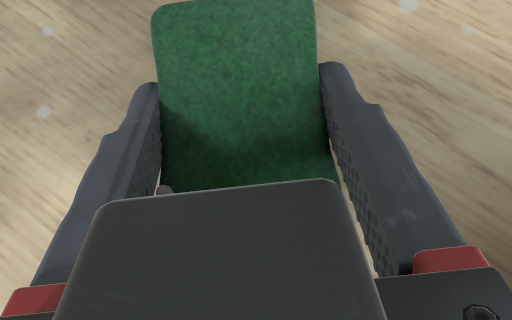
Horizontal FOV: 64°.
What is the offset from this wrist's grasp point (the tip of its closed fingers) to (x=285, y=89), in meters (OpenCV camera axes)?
(0.016, 0.002, -0.018)

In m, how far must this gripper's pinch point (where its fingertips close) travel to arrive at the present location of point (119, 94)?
0.09

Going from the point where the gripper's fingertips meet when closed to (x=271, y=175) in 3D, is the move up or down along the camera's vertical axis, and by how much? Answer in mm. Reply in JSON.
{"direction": "down", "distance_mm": 33}

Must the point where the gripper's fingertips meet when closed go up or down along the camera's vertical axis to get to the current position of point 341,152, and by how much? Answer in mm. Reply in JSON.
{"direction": "down", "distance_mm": 25}

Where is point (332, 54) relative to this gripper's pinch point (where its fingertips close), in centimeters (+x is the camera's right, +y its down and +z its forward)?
(4.6, -2.9, 5.4)

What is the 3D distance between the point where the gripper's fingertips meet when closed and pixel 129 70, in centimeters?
8.8

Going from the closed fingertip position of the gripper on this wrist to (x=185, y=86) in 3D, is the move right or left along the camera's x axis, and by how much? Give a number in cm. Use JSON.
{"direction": "left", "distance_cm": 2.0}

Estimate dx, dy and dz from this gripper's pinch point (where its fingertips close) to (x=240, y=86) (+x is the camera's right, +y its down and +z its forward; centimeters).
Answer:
(0.0, 0.1, -1.6)

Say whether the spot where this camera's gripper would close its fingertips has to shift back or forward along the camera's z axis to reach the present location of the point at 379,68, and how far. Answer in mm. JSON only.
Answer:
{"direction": "forward", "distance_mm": 50}

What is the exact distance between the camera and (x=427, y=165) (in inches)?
7.89

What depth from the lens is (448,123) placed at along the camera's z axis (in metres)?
0.21

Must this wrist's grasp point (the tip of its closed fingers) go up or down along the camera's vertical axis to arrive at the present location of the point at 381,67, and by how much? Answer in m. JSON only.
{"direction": "up", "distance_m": 0.021}

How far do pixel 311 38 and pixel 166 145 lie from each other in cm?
6.6

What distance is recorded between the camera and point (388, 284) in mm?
63

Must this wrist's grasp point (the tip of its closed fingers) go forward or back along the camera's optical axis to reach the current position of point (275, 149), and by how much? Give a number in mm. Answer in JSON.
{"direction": "back", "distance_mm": 24}

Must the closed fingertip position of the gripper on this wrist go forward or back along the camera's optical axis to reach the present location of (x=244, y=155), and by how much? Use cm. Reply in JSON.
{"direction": "back", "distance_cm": 2.3}

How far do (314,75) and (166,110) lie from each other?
2.15 inches

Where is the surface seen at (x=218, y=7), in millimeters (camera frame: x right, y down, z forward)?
(-15, -59, 160)

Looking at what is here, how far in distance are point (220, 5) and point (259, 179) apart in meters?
0.07

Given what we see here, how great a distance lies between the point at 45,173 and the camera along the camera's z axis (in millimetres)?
209
